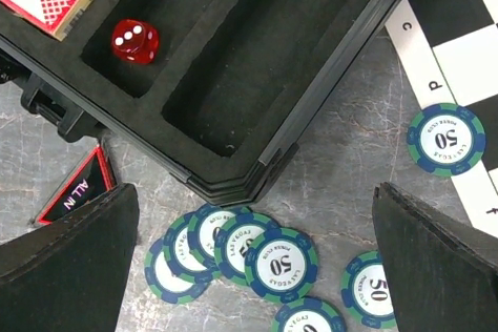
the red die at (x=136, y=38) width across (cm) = 2.3
